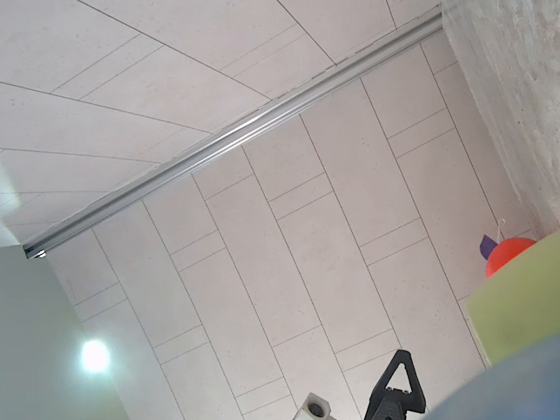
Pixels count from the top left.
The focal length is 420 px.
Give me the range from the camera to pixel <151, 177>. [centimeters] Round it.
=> around 93 centimeters
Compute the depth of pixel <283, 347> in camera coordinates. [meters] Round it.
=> around 0.88 meters
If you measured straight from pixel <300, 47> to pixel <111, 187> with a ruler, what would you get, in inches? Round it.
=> around 19 inches
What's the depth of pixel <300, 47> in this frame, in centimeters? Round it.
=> around 65 centimeters
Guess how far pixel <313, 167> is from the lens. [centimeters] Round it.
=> around 82 centimeters
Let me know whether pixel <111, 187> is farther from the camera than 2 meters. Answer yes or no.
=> no
